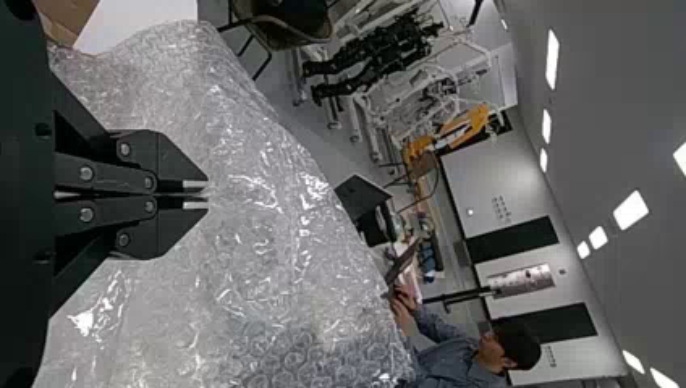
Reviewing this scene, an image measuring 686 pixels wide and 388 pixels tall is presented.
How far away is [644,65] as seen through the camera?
9.604 ft

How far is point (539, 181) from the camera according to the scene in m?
7.537

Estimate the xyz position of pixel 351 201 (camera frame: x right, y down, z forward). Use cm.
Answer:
(1.5, 3.2, 129.0)

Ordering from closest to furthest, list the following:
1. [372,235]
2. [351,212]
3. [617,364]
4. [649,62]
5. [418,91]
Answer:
[351,212] < [372,235] < [649,62] < [418,91] < [617,364]

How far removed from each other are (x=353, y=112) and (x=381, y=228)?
299.1 cm

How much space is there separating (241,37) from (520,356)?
8.477 ft

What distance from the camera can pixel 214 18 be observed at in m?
2.343

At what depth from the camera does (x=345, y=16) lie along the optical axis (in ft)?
11.388

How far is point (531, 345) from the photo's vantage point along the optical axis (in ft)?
4.841

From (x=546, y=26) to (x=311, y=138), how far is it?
3880 mm

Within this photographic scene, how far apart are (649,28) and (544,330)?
617.3 cm

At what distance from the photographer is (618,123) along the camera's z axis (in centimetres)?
372.3

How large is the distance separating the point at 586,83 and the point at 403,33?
2650mm

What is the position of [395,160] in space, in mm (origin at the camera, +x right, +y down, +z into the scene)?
(753, -501, 5551)

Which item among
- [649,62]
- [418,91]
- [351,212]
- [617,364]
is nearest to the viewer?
[351,212]

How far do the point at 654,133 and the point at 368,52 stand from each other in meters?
2.672

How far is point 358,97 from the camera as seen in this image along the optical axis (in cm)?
474.6

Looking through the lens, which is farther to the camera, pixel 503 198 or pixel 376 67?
pixel 503 198

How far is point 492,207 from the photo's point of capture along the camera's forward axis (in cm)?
781.7

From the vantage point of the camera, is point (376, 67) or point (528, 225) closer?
point (376, 67)

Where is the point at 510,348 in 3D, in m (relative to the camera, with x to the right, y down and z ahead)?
(0.697, 0.670, 1.495)

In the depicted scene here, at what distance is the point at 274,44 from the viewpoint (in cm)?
207.2

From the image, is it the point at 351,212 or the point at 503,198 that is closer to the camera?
the point at 351,212
